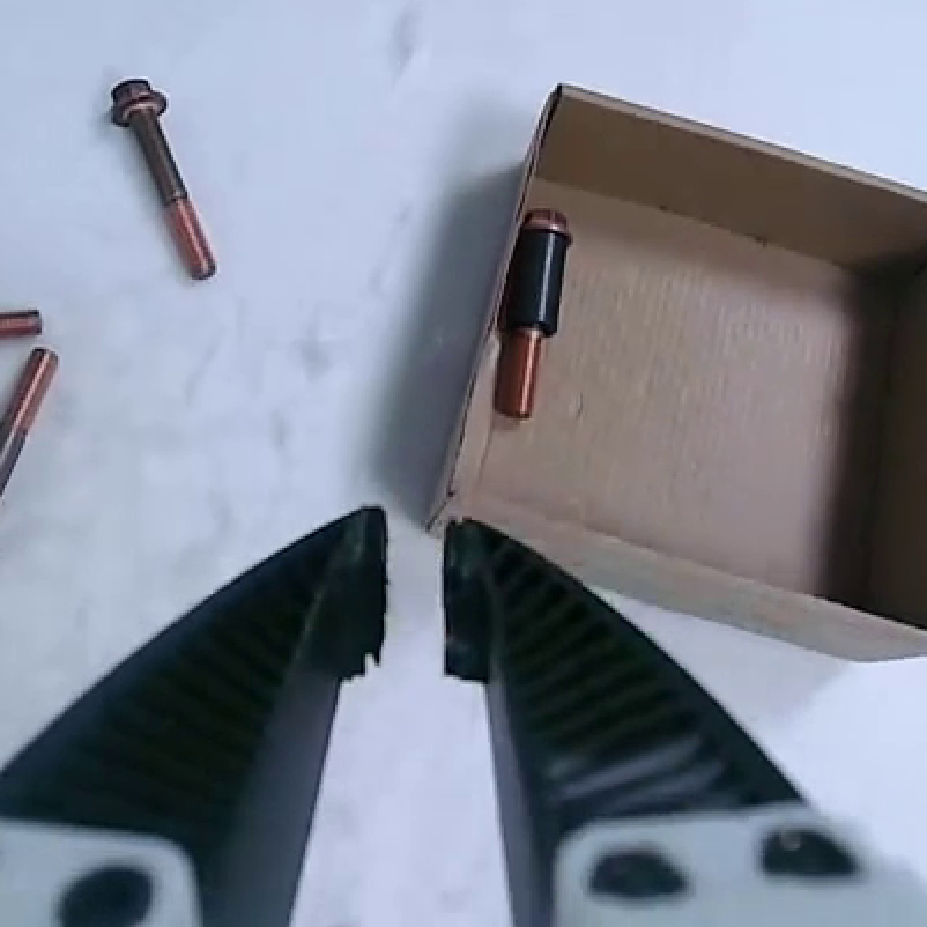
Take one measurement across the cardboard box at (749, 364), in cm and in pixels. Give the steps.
Actual size ≈ 15.2 cm
Opposite edges: (681, 610), (807, 158)
Apparent size = √((807 − 681)² + (610 − 158)²) = 469 px
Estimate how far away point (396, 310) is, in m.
0.360
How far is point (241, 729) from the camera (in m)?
0.093
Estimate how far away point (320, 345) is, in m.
0.352
